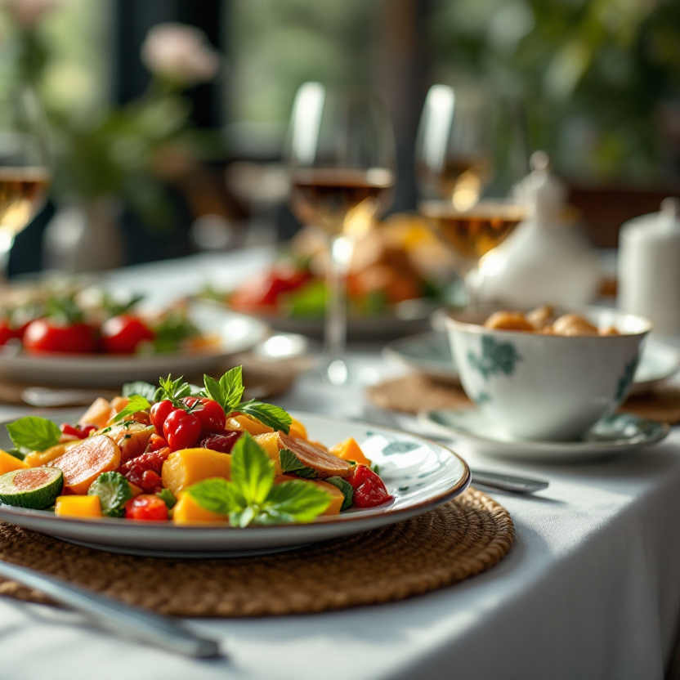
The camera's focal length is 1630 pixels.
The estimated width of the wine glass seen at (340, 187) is 7.5 cm.
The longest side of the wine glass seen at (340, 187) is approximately 22.2 cm.
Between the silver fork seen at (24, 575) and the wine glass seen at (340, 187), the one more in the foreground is the silver fork.
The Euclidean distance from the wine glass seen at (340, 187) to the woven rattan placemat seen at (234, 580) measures 54.1 cm.
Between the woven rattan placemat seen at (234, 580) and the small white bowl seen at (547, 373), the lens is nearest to the woven rattan placemat.
